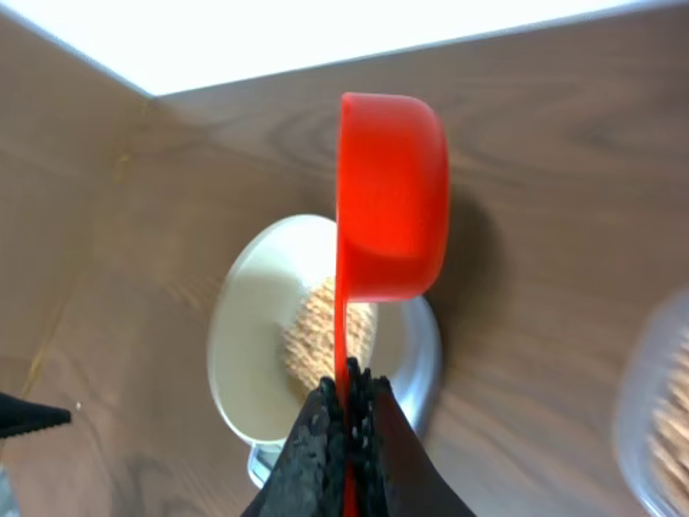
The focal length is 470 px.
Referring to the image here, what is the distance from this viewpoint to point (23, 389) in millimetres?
930

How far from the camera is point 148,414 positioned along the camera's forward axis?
0.61 m

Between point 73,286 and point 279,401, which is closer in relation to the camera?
point 279,401

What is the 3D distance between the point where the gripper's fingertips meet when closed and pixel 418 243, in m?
0.04

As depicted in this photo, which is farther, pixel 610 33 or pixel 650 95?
pixel 610 33

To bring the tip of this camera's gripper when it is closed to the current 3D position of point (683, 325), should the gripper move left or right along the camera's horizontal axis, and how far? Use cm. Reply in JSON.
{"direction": "right", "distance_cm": 15.5}

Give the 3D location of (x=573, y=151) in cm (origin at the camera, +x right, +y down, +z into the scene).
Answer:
(16.8, -7.9, 34.3)

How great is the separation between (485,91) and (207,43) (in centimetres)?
43.5

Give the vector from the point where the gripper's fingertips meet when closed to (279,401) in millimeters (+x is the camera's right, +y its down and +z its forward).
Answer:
(-51, 81, 282)

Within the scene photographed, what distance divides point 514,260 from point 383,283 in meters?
0.27

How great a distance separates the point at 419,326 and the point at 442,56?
0.904ft

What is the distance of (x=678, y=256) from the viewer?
280 millimetres

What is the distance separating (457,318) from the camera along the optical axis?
0.36m

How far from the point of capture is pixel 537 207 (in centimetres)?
34.8

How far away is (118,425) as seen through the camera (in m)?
0.65

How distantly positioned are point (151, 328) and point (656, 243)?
62.0cm

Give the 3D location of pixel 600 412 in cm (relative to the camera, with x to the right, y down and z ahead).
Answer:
(15.4, 9.3, 28.1)

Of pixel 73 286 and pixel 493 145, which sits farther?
pixel 73 286

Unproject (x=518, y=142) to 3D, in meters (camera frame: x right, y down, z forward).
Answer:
(0.140, -0.093, 0.375)

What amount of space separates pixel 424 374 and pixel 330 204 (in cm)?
22.2

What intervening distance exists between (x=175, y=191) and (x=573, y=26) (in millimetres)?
608

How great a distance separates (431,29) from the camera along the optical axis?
0.45 meters

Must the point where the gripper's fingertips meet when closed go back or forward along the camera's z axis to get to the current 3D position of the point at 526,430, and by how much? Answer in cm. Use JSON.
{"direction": "forward", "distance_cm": 21.1}

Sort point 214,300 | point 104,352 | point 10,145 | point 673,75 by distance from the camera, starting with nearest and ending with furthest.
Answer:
point 673,75 → point 214,300 → point 104,352 → point 10,145

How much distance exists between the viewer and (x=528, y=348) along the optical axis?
0.32 meters

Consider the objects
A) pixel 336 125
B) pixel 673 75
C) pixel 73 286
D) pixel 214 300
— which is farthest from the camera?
pixel 73 286

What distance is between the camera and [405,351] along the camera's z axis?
0.34 metres
